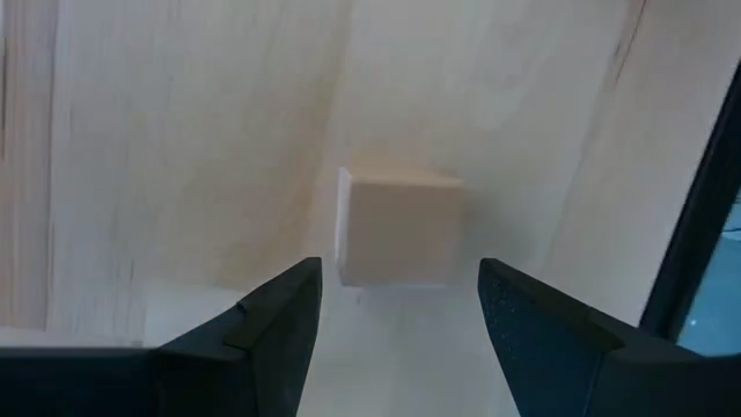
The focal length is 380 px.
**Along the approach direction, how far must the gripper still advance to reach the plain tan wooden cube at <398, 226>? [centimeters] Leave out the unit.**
1.1

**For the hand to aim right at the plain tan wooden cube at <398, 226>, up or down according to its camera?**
up

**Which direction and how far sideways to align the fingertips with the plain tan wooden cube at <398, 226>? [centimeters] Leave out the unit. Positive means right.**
-0.2

